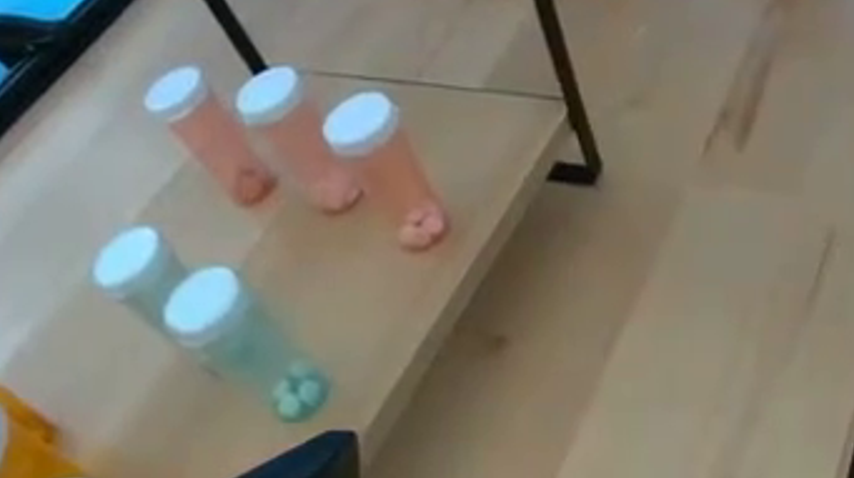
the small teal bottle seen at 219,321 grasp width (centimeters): 2.5
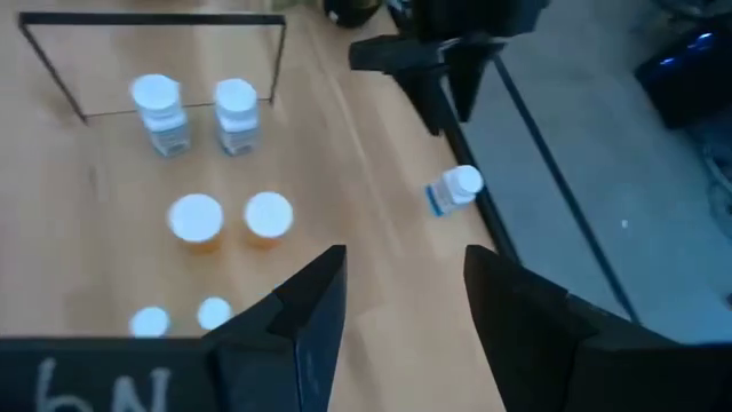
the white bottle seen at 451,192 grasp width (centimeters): 5.2
